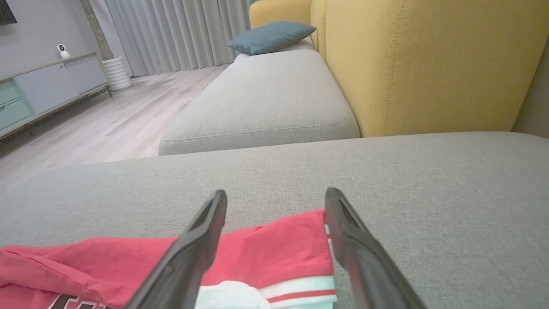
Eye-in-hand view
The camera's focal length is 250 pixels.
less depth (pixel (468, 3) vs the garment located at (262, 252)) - The garment located at (262, 252)
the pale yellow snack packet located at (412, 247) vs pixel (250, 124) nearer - Not in frame
